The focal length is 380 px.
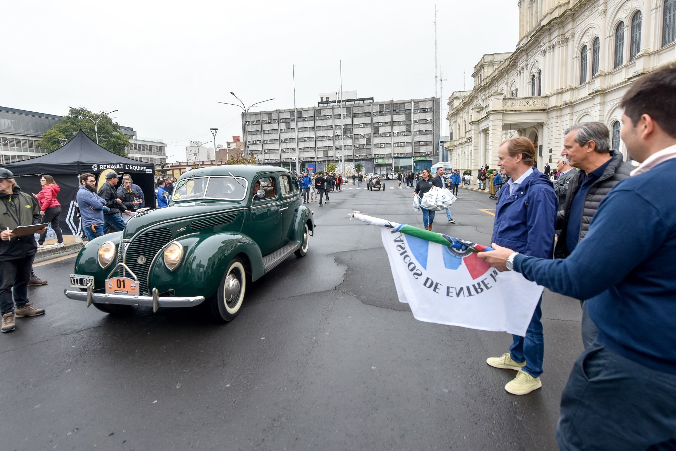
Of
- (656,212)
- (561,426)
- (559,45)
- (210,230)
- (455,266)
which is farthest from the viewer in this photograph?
(559,45)

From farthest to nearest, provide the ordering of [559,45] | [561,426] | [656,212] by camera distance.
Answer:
[559,45] → [561,426] → [656,212]

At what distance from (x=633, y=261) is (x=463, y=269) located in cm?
124

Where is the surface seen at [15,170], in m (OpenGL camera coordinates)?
(-9.46, 1.63, -11.02)

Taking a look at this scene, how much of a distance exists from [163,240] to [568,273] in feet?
13.7

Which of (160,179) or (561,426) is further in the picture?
(160,179)

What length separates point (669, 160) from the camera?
49.2 inches

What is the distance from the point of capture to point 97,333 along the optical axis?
436 centimetres

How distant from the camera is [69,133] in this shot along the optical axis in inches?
2601

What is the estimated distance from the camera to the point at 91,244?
15.4ft

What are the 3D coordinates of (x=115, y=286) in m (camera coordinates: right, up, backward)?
(-2.44, -0.67, -4.13)

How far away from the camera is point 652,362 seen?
127 cm

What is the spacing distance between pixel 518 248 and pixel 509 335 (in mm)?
1514

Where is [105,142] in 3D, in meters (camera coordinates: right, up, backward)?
(-41.52, 14.84, -66.94)

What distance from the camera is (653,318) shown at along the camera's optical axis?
127 centimetres

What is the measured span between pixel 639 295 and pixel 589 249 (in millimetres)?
219

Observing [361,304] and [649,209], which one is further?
[361,304]

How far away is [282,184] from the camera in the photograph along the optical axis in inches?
280

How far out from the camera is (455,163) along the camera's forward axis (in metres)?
66.2

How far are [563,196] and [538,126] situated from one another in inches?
1255

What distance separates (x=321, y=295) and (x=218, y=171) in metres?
2.67

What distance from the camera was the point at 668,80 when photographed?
4.23 ft

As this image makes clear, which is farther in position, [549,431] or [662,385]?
[549,431]
